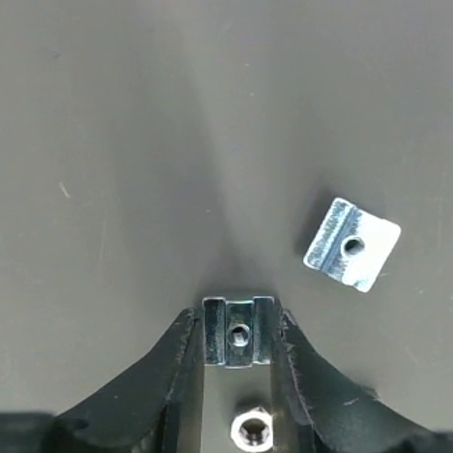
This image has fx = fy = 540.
Operator: A card covers exactly one half of the image, right or left. Which half must it be if the little square silver nut near (353, 244) is hidden?
Robot: right
Operator: To get the tiny silver hexagonal nut near (251, 425) sliding toward the little square silver nut near (353, 244), which side of it do I hit, right or left, camera view?
Robot: left
